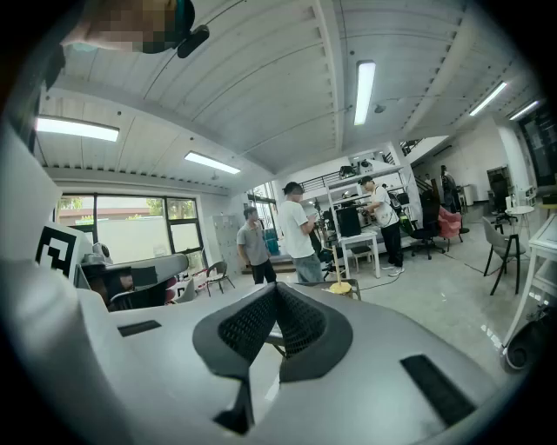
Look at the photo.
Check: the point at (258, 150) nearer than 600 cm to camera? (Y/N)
Y.

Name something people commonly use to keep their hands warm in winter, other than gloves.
Mittens

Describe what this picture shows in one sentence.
A wide-angle view from a gripper shows a bright workshop-like room where three people stand near a white shelf and table, with chairs around and windows on the left.

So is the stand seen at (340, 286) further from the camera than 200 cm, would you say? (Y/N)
N.

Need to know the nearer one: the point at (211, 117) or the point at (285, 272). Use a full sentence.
Of the point at (211, 117) and the point at (285, 272), the camera is closer to the point at (211, 117).

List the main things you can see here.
People, chairs, windows, ceiling lights, white shelf, white table, black gripper fingers

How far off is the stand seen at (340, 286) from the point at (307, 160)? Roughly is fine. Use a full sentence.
Between the point at (307, 160) and the stand seen at (340, 286), the distance is 321 cm.

